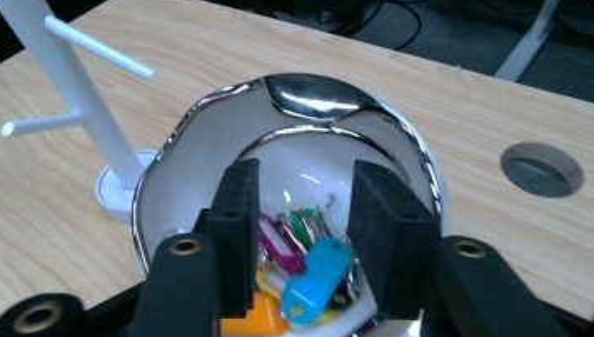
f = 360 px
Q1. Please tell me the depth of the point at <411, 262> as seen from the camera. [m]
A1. Approximately 0.076 m.

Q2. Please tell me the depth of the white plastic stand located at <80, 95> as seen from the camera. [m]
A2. Approximately 0.197 m.

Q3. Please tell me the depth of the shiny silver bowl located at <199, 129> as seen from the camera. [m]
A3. Approximately 0.175 m.

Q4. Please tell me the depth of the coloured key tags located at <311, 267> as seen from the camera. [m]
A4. Approximately 0.181 m.

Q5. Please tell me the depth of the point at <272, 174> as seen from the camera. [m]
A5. Approximately 0.201 m.

